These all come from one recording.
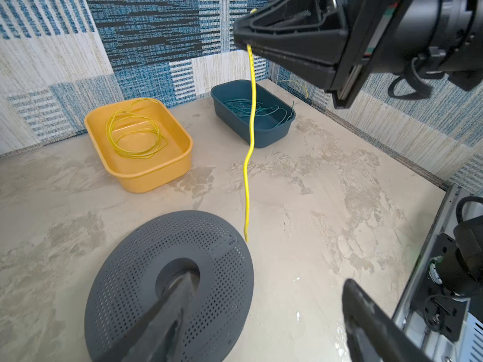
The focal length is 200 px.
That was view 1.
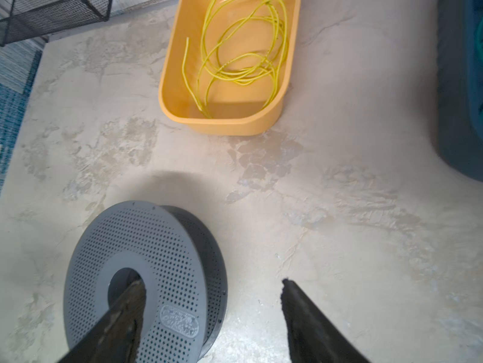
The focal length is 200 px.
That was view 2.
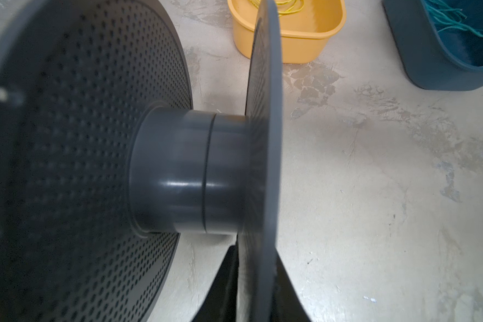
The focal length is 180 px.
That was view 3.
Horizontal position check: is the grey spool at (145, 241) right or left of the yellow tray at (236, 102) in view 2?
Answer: Left
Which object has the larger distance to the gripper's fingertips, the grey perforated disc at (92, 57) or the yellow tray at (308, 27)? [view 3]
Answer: The yellow tray
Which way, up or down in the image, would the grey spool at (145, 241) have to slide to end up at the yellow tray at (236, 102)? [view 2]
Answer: Up
